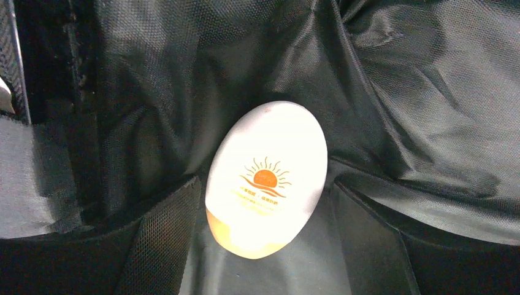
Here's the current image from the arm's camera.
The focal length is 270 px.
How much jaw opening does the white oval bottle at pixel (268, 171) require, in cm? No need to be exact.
approx. 6 centimeters
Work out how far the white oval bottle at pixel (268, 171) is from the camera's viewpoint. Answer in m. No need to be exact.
approx. 0.13 meters
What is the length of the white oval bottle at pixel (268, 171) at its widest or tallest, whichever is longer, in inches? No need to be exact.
approx. 3 inches
